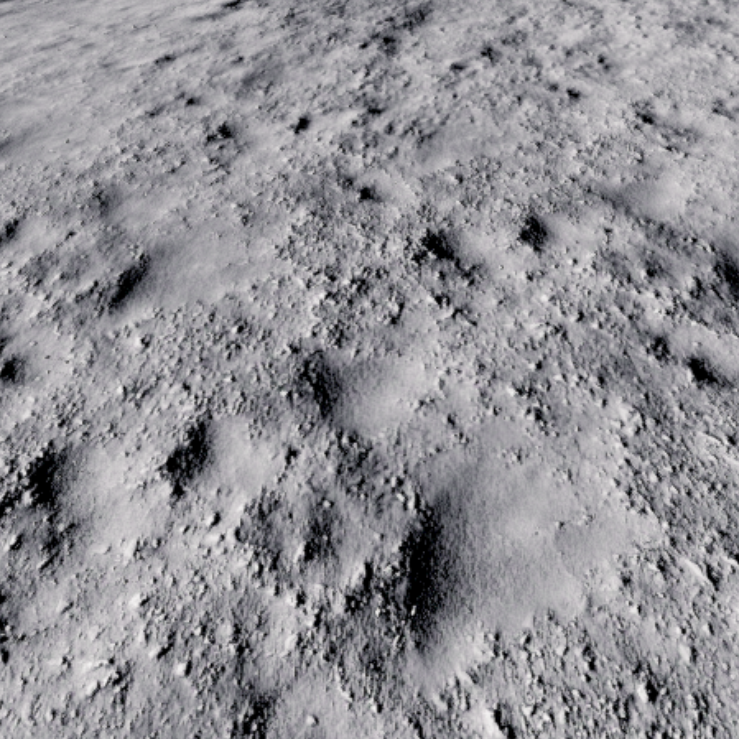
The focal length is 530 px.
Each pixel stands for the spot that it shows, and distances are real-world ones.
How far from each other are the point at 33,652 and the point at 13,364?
2679 mm

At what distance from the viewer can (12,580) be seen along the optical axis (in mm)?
3350

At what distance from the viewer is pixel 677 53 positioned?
29.9ft

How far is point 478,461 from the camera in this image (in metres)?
3.75

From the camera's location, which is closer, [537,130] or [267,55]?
[537,130]

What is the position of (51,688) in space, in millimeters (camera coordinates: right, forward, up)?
(-1803, 2868, -1822)

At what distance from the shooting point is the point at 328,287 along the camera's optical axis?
530cm

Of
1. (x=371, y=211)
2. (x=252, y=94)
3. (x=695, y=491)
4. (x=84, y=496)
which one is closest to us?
(x=695, y=491)

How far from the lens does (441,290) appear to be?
514 cm

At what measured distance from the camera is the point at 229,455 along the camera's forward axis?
12.9 feet

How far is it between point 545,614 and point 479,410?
160 cm

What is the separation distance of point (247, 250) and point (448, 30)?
7.81m

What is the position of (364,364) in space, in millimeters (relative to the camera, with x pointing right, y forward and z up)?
(-33, 4511, 18)

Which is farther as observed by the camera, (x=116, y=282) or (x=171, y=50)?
(x=171, y=50)

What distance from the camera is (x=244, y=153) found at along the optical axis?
7.46 m

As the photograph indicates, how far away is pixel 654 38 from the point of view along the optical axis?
971cm

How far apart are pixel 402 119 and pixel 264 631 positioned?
7206 millimetres

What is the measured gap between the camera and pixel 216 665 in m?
2.91

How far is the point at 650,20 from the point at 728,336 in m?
8.83

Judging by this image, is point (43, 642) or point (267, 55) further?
point (267, 55)

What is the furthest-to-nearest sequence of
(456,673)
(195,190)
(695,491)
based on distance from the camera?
1. (195,190)
2. (695,491)
3. (456,673)

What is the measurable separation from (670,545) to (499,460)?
1.22m

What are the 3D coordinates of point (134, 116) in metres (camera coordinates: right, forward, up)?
(-3.49, 8.51, 3.71)
